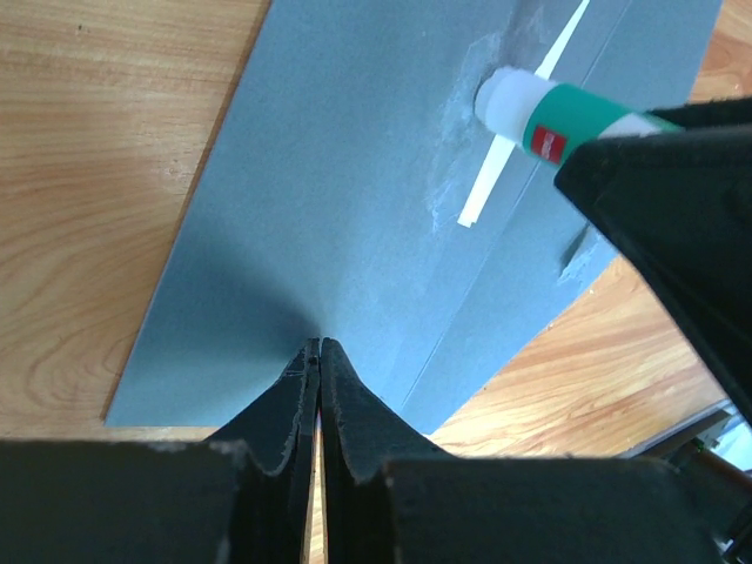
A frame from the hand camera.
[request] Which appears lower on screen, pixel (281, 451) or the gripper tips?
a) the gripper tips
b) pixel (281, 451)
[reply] b)
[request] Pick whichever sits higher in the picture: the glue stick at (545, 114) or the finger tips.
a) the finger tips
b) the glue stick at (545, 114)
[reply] b)
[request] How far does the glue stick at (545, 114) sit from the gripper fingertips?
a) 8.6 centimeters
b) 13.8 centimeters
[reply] a)
